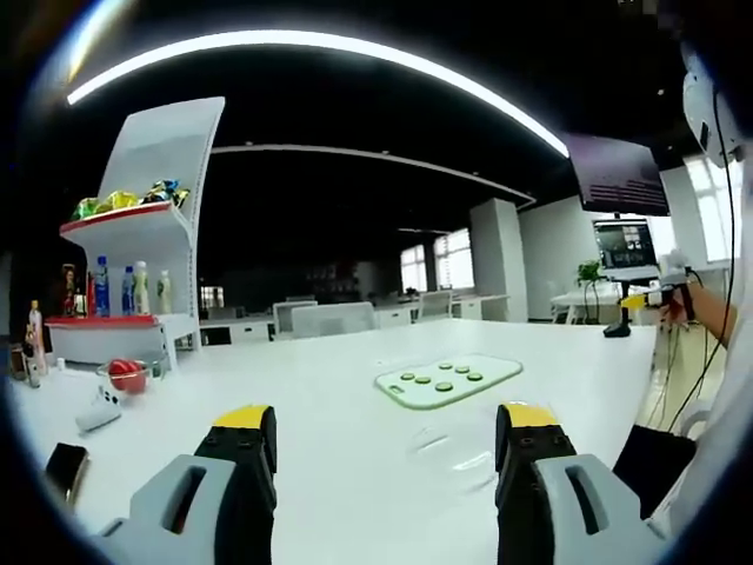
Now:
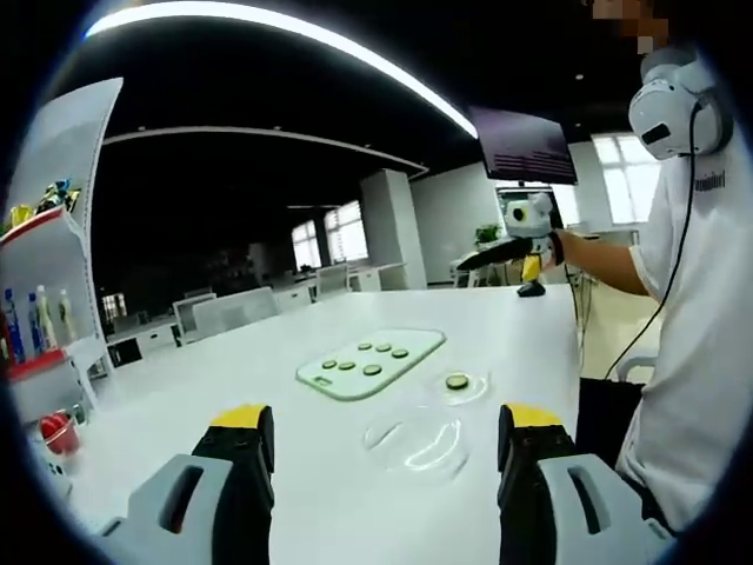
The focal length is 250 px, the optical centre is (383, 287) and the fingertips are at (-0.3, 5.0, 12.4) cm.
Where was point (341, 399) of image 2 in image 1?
[408, 407]
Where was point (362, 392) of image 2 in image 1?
[429, 404]
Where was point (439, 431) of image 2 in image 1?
[485, 448]
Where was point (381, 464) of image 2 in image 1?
[423, 469]
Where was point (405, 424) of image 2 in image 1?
[456, 437]
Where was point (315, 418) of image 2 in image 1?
[378, 418]
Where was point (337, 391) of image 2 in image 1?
[406, 399]
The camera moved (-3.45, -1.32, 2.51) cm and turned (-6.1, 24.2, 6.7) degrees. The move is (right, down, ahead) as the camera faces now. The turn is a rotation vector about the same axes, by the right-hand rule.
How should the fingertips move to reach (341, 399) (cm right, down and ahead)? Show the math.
Match in image 1: (408, 407)
Lens distortion: too large to triangulate
Estimated depth ≈ 33.9 cm
Right of the camera ≈ -6.2 cm
Down from the camera ≈ 16.6 cm
Offset = (right, down, depth) - fingertips = (-6.2, 16.6, 33.9) - (-0.3, 5.0, 12.4) = (-5.9, 11.6, 21.5) cm
If I closed now, would that point be between the fingertips? no
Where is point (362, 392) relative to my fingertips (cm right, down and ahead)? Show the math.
Match in image 1: (429, 404)
Lens distortion: too large to triangulate
Estimated depth ≈ 34.3 cm
Right of the camera ≈ -3.1 cm
Down from the camera ≈ 15.5 cm
Offset = (right, down, depth) - fingertips = (-3.1, 15.5, 34.3) - (-0.3, 5.0, 12.4) = (-2.8, 10.5, 21.9) cm
If I closed now, would that point be between the fingertips? no
